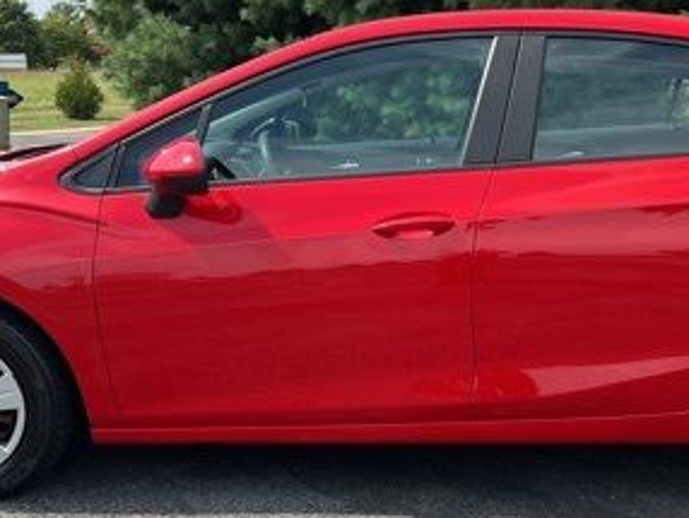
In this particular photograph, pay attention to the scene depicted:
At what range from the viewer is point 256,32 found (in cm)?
1520

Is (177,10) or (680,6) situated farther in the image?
(177,10)

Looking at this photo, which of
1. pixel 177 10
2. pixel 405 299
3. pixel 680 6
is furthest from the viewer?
pixel 177 10

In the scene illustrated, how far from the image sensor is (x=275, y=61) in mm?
4020

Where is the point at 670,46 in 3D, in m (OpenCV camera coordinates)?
(1.07, -0.69, 3.90)

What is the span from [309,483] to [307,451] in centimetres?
36

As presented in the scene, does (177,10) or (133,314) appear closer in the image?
(133,314)

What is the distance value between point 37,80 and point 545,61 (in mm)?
61321

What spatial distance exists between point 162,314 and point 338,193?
0.68 meters

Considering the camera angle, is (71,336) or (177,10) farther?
(177,10)

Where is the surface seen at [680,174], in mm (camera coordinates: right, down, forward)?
(1064, -269, 3744)

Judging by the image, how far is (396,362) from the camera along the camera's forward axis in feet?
12.6

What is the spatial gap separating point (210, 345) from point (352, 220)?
2.02ft

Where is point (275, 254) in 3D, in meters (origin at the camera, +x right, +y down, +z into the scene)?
(-0.21, -0.01, 3.84)

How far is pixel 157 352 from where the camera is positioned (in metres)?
3.95

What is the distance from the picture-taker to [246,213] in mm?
3884

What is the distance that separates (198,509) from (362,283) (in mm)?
964

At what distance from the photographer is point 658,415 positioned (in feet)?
12.5

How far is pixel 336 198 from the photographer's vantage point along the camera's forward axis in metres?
3.86

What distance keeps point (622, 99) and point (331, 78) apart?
96 cm

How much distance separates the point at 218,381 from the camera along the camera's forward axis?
394cm

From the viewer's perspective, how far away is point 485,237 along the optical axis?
12.3 feet

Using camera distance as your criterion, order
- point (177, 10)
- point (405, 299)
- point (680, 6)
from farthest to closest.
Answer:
point (177, 10) > point (680, 6) > point (405, 299)
